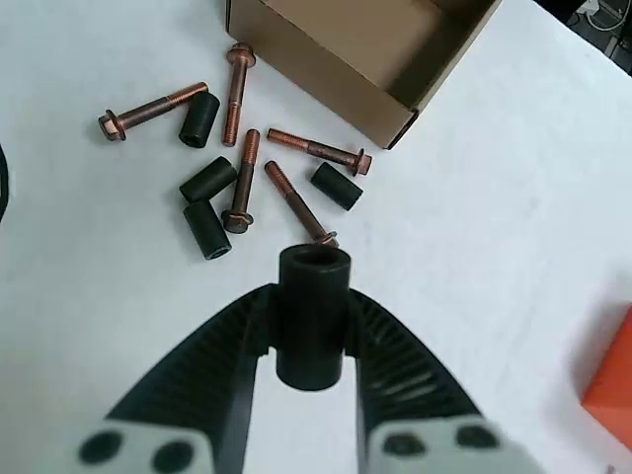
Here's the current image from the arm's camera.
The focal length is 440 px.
| dist the spot at (x=180, y=315) to the spot at (x=549, y=346) (m) | 0.257 |
| the black sleeve @ (x=314, y=268) depth from viewpoint (m) | 0.127 |
| the spot at (x=390, y=187) distance from lens (m) | 0.329 |
| extra depth of the spot at (x=394, y=56) over the spot at (x=421, y=105) (m) | 0.070 |
| the spot at (x=153, y=177) depth (from camera) (m) | 0.289 |
| sensor-to-spot at (x=549, y=346) distance (m) | 0.323 |
| more distant of the spot at (x=146, y=445) / the spot at (x=180, y=315) | spot at (x=180, y=315) |
